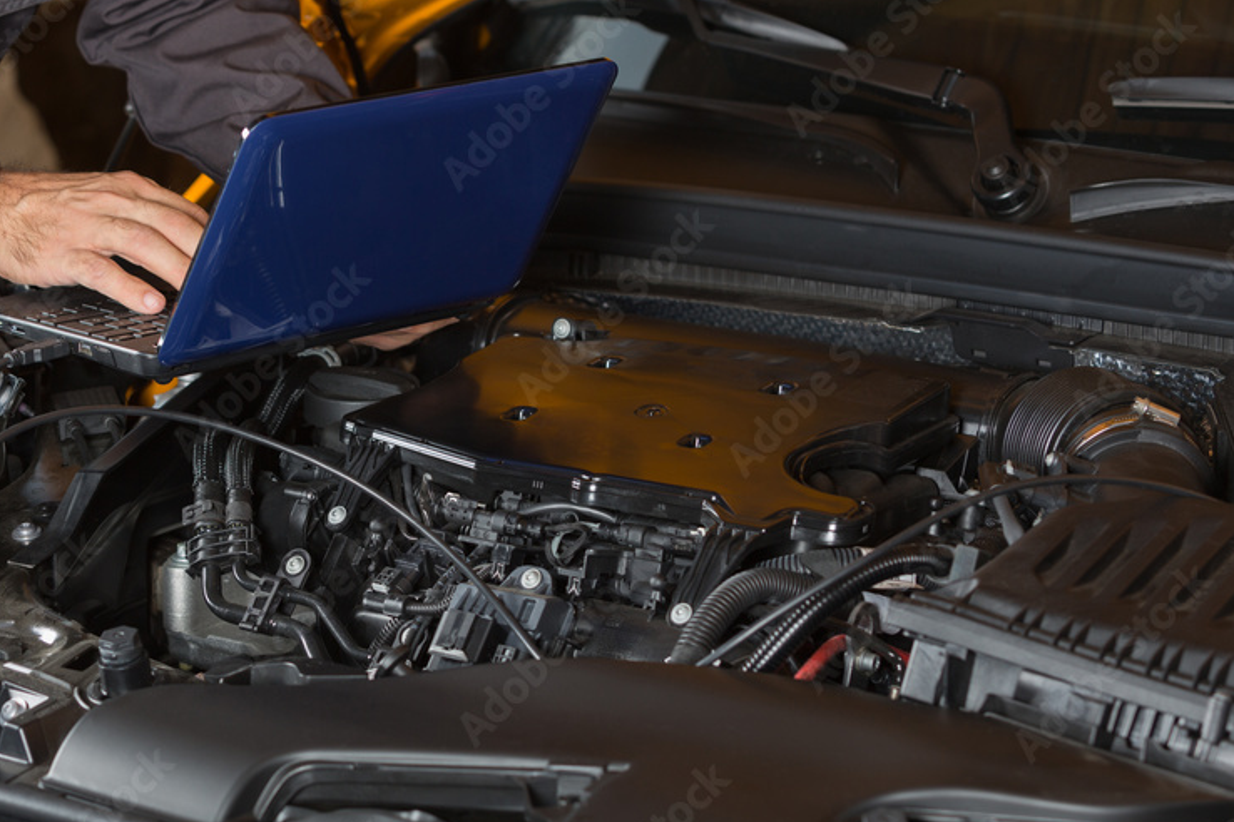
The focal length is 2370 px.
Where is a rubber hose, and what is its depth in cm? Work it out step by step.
Position in the image: (843, 595)
Edges: (743, 665), (947, 548)
Apparent span = sqrt((947 - 743)^2 + (665 - 548)^2) = 235 px
Actual span ≈ 12.7 cm
Depth = focal length * actual span / apparent span = 2370 * 12.7 / 235 = 128.1 cm
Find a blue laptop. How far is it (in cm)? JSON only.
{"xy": [351, 226], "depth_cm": 144.9}
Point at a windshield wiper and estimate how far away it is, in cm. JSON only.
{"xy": [825, 60], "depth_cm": 169.3}
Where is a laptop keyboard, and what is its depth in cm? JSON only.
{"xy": [84, 326], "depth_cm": 150.5}
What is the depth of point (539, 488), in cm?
141.6
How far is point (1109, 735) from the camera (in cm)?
117.0
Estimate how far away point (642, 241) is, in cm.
171.0
